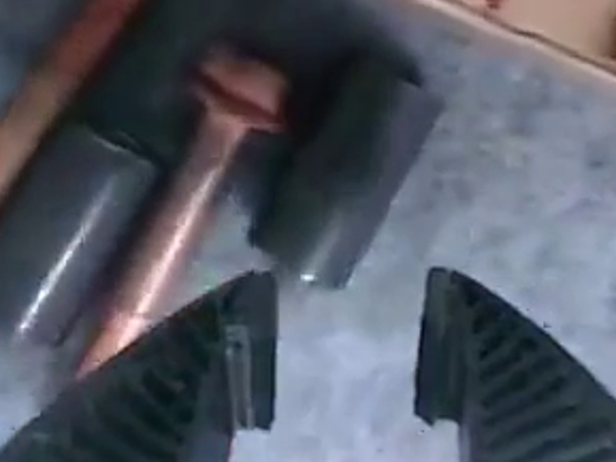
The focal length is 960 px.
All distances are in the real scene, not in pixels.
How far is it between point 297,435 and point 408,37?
0.07 metres

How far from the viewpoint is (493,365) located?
109 millimetres

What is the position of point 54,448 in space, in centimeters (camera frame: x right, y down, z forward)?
(-2.4, 2.0, 9.8)

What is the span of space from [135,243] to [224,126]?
2.4cm

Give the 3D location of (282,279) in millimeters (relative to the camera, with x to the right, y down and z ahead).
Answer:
(-4, 8, 170)

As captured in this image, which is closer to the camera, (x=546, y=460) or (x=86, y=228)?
(x=546, y=460)

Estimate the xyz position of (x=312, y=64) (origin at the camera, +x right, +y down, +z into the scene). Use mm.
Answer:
(1, -29, 165)

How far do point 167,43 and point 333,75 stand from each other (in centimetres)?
2.9

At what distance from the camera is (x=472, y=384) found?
105 millimetres

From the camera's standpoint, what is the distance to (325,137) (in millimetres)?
154

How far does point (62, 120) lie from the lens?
6.40 inches

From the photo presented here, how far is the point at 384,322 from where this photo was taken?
0.17m

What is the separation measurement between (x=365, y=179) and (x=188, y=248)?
0.103ft

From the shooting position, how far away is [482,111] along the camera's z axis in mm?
162

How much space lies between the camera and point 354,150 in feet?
0.51

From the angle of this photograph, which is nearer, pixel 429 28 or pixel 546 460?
pixel 546 460

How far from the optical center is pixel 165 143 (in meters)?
0.17

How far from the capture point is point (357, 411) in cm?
17.2

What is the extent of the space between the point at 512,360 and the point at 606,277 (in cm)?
6.2

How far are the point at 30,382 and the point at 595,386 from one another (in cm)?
10.8
